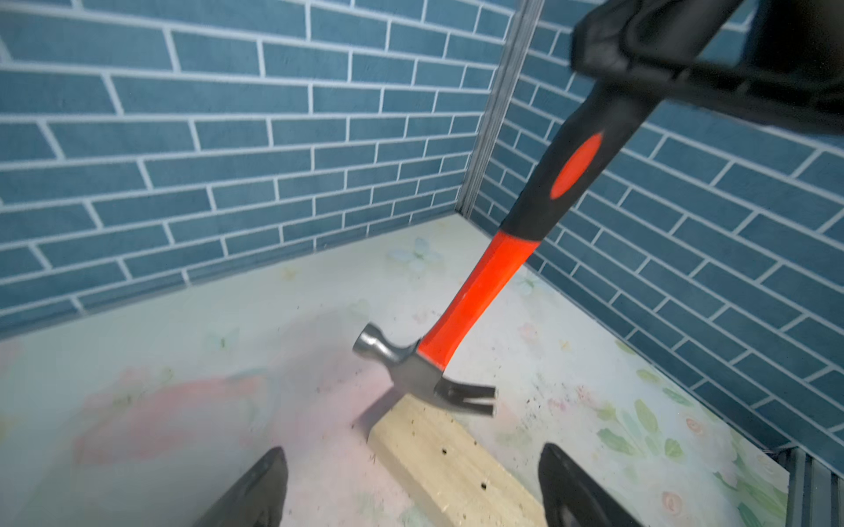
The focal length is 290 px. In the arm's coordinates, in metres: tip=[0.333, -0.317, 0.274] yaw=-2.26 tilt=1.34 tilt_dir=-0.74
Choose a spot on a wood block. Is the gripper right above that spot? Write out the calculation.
Wood block: pixel (449, 474)
Spot straight below the gripper: below the picture
Error right in the picture ≈ 0.085 m
Error up in the picture ≈ 0.070 m
Picture right, in the arm's axes = (cos(yaw), sin(yaw)) = (cos(-2.26), sin(-2.26)) = (-0.636, -0.772)
Picture up, in the arm's axes = (-sin(yaw), cos(yaw)) = (0.772, -0.636)
Move = error right × picture right + error up × picture up = 0.085 × (-0.636, -0.772) + 0.070 × (0.772, -0.636) = (0.000, -0.110) m
Target = tip + move = (0.333, -0.317) + (0.000, -0.110) = (0.333, -0.427) m
Length of the move = √(0.000² + (-0.110)²) = 0.110 m
Lined up (within 0.02 m)? 0.110 ≥ 0.02, so no
